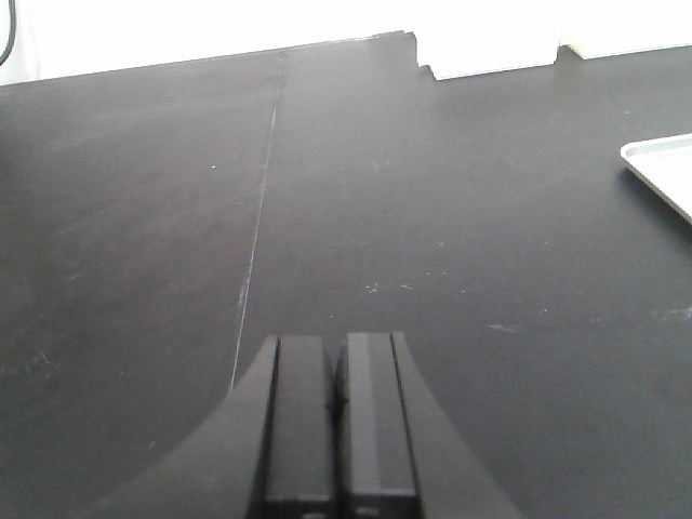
Determine whether the spot at pixel (x=319, y=446) is located at a distance greater than 10 centimetres from the camera. True or false?
false
From the camera, how far is the spot at pixel (x=492, y=416) in cm? Roughly is fine. Spell it out.
twenty-five centimetres
Which has the larger depth value, the spot at pixel (x=239, y=55) or the spot at pixel (x=80, y=283)?
the spot at pixel (x=239, y=55)
Camera-wise, the spot at pixel (x=267, y=223) or the spot at pixel (x=84, y=186), which is closer?
the spot at pixel (x=267, y=223)
Could you estimate how far the spot at pixel (x=154, y=283) is from the camera in cm? Roughly is fine. Spell it out.
thirty-seven centimetres
The spot at pixel (x=492, y=416) is how far from the spot at pixel (x=239, y=55) in cm? Roughly is fine. Spell it out.
sixty-six centimetres
How far is it from the spot at pixel (x=267, y=223) over to the spot at pixel (x=319, y=446) in cm? Roughly is fine. Spell it out.
thirty-three centimetres
